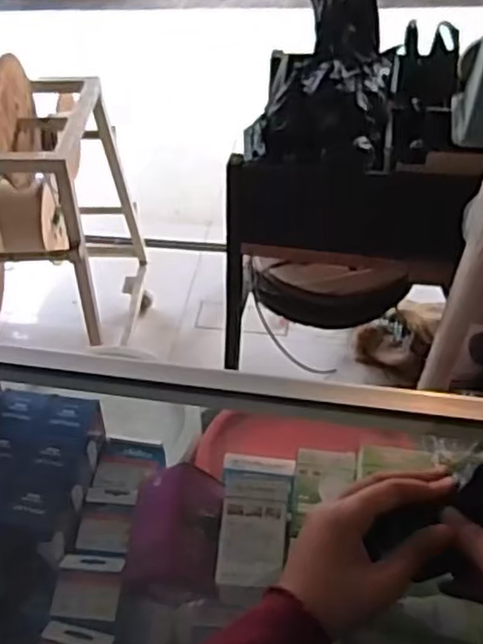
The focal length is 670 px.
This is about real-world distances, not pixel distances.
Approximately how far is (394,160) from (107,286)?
1167mm

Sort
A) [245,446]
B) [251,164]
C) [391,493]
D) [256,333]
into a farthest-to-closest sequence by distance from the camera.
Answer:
[256,333], [251,164], [245,446], [391,493]

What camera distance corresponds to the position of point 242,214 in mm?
1662

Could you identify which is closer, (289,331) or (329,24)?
(329,24)

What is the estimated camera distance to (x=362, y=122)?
160.9 cm

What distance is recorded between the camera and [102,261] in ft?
7.699

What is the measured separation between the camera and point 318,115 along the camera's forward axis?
5.126ft

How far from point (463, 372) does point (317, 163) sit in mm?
561

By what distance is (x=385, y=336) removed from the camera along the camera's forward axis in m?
2.305

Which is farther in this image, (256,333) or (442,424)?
(256,333)

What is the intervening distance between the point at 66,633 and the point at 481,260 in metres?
1.017

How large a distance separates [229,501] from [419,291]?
1895 millimetres

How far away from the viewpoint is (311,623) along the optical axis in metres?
0.349

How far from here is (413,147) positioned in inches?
61.48

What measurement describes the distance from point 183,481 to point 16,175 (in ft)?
3.634

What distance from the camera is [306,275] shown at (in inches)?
79.06

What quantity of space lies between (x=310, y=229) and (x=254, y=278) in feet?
1.334

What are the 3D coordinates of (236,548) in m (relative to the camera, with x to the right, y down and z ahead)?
(-0.003, 0.187, 0.535)

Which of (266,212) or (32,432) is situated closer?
(32,432)

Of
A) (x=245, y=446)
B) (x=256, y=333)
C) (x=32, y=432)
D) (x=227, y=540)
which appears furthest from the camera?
(x=256, y=333)

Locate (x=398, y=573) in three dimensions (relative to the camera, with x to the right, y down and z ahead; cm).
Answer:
(8.5, 13.7, 36.1)

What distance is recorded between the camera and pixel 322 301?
2007 millimetres

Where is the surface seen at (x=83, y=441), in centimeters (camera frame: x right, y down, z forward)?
(-15.4, 11.7, 63.1)
